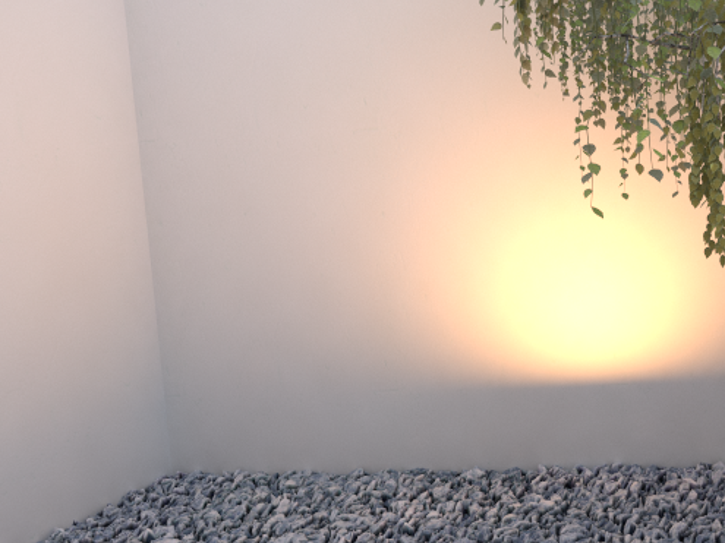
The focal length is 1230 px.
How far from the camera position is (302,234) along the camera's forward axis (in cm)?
443

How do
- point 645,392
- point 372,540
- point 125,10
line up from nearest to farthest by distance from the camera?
point 372,540 → point 645,392 → point 125,10

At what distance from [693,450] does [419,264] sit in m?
1.11

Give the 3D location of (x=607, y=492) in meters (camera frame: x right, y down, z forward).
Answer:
(0.74, 0.69, 3.80)

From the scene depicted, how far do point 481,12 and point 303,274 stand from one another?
1067 mm

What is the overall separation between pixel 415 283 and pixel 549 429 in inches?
26.3

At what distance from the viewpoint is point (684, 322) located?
3.89 m

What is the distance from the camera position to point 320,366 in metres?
4.47

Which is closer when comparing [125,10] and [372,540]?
[372,540]

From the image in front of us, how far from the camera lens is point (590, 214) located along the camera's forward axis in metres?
3.98

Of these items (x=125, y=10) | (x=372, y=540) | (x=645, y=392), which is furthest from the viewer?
(x=125, y=10)

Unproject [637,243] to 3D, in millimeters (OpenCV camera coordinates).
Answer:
(848, -87, 3920)

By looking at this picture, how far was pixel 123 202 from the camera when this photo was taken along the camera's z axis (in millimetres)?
4564

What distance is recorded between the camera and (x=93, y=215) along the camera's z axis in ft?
14.5

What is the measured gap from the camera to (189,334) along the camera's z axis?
4663 millimetres

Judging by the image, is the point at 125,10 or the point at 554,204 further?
the point at 125,10

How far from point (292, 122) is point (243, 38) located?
1.03 ft

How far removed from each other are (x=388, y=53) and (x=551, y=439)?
1.38 metres

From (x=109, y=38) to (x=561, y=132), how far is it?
4.98ft

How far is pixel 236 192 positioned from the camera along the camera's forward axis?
4.51 metres

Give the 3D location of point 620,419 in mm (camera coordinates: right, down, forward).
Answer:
(823, 491, 4029)

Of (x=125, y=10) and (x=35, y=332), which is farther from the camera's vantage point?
(x=125, y=10)

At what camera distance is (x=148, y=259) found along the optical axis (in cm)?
467
